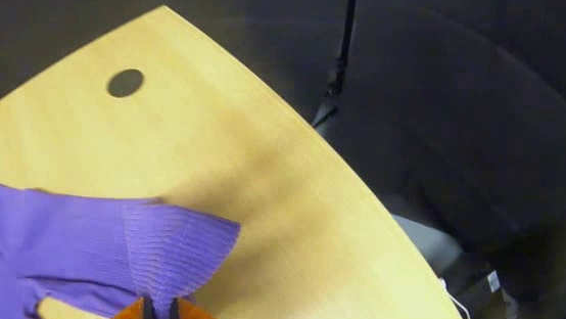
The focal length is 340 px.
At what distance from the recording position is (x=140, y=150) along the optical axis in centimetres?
32.4

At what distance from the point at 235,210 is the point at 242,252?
4.5 cm

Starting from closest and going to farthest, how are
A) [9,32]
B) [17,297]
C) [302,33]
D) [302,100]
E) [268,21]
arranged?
[17,297], [9,32], [268,21], [302,33], [302,100]

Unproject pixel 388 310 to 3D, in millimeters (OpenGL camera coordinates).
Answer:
(110, -144, -260)

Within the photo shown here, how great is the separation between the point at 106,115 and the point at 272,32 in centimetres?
37.9

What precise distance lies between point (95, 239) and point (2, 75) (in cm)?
31.6

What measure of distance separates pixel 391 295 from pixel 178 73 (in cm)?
36.5

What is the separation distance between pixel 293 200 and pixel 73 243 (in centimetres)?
22.3

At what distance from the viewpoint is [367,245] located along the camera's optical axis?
0.943ft

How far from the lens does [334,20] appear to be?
2.119 ft

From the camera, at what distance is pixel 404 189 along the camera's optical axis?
1053 millimetres

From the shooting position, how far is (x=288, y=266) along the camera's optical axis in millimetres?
274

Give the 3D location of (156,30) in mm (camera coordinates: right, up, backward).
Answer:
(-169, 220, -425)

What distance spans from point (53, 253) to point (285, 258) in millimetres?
231

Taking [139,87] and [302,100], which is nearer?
[139,87]

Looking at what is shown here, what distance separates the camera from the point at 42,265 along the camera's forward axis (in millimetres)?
248

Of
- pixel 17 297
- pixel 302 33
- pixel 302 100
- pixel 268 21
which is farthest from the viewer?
pixel 302 100

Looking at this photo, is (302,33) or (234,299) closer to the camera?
(234,299)

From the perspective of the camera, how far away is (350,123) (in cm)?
99.7

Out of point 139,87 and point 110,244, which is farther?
point 139,87

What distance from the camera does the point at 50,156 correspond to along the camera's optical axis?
1.030 feet

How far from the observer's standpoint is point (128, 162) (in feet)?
1.037

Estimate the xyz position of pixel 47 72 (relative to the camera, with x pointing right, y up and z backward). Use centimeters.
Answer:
(-33.9, 16.1, -38.4)
